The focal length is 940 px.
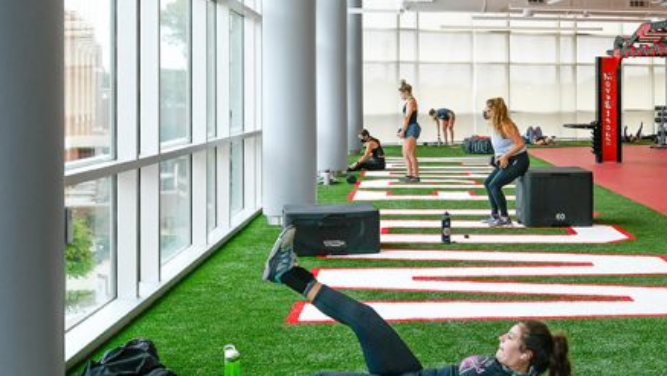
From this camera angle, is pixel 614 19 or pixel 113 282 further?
pixel 614 19

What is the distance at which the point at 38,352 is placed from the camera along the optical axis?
108 inches

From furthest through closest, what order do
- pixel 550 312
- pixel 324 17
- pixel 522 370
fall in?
1. pixel 324 17
2. pixel 550 312
3. pixel 522 370

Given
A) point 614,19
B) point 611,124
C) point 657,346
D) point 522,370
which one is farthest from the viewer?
point 614,19

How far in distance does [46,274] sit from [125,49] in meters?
4.52

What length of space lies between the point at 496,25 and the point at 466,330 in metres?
24.9

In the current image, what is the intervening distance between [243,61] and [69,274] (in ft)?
20.8

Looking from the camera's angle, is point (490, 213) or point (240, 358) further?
point (490, 213)

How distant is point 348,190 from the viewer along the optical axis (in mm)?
15455

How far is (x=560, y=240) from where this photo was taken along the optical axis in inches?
383

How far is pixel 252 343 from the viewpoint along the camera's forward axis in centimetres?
603

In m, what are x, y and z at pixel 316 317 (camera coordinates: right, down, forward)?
(-0.09, 0.87, 6.66)

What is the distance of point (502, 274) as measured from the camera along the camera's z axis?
26.2 feet

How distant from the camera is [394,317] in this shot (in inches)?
260

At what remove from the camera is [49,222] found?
278 cm

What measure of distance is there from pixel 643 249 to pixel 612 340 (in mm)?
3514

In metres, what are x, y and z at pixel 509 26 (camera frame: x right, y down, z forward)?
(5.58, -5.12, 29.46)

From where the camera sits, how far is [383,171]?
18.6 meters

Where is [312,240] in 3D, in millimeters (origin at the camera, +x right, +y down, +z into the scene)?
(-178, 493, 9278)

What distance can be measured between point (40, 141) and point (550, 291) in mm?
5241

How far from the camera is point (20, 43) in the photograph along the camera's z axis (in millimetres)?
2612

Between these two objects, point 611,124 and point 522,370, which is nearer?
point 522,370

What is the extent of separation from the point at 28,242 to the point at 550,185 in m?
8.46
